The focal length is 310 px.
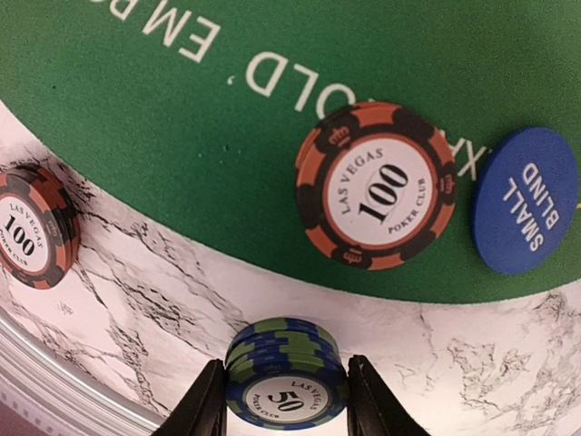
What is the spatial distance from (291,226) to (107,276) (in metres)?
0.065

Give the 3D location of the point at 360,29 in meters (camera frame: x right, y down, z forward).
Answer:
(0.019, -0.045, 0.064)

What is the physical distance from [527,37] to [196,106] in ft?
0.317

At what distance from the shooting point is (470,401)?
123 mm

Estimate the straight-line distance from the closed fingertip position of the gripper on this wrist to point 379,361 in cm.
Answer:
3.8

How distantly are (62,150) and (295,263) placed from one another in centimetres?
7.6

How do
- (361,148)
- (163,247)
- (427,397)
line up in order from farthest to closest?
(427,397) → (163,247) → (361,148)

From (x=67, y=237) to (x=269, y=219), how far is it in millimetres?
60

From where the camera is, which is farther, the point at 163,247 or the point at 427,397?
the point at 427,397

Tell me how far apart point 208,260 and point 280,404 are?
5.1cm

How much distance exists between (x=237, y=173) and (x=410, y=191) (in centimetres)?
4.2

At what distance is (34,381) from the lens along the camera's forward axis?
126 millimetres

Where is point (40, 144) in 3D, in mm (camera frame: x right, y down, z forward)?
(-76, -22, 76)

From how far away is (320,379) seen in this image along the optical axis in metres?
0.082

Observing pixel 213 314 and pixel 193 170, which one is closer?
pixel 193 170

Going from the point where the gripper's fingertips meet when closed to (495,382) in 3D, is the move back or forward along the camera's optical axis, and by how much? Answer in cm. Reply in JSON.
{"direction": "forward", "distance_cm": 2.5}

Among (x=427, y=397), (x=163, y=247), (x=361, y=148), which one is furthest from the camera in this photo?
(x=427, y=397)

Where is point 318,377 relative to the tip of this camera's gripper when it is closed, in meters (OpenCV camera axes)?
(0.009, -0.006, -0.012)

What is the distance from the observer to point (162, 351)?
0.347 feet

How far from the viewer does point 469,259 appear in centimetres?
8.7

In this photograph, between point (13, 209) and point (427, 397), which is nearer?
point (13, 209)

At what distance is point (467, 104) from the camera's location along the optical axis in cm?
7.0

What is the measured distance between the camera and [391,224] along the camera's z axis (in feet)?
0.236

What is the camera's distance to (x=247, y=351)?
8.7 centimetres

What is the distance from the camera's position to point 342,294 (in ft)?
0.310

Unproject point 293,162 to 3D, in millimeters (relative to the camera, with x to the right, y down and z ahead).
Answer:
(3, -13, 77)

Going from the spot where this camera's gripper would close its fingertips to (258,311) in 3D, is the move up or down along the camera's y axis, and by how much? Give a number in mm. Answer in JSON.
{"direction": "up", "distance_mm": 21}
